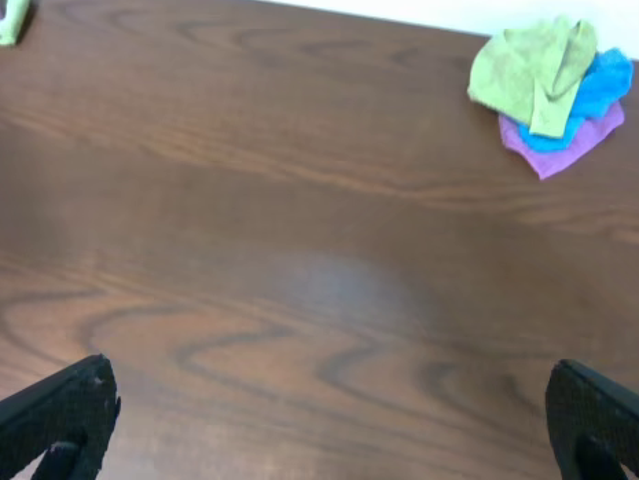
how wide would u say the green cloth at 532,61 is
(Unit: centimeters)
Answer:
13 centimeters
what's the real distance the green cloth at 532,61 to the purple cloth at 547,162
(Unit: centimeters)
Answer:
13 centimeters
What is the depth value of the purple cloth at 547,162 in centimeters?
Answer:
55 centimeters
